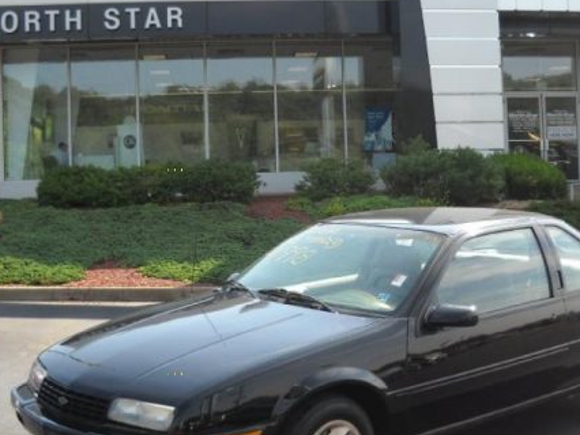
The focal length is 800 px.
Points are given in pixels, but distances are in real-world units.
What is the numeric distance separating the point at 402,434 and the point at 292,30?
15.0m

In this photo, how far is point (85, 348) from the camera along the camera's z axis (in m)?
4.16

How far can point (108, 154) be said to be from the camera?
1988 centimetres

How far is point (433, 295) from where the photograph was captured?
14.3ft

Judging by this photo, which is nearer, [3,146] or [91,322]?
[91,322]

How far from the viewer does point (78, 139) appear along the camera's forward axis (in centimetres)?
1988

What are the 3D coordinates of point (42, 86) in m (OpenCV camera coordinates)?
(-6.01, -3.20, 19.81)

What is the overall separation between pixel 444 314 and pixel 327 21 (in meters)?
14.7

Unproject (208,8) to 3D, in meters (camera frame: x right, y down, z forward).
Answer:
(-1.80, -4.66, 17.95)

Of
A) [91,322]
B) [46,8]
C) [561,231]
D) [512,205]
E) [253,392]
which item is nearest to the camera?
[253,392]

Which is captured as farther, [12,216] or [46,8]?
[46,8]

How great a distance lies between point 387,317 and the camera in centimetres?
420

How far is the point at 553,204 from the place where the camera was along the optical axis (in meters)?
13.4

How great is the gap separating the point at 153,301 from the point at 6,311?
1.81 metres

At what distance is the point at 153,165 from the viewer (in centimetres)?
1628

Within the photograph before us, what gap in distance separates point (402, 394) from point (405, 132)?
1353cm

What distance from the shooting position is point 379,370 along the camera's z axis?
3.96 metres

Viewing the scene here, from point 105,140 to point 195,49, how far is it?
3.14 metres

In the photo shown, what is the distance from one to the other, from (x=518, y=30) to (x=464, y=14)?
1968 mm

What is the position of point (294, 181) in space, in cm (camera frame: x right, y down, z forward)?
(12, -87, 1931)

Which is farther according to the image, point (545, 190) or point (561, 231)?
point (545, 190)

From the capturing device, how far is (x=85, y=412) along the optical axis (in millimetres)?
3729

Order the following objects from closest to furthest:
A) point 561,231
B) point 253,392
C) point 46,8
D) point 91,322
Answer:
point 253,392 < point 561,231 < point 91,322 < point 46,8
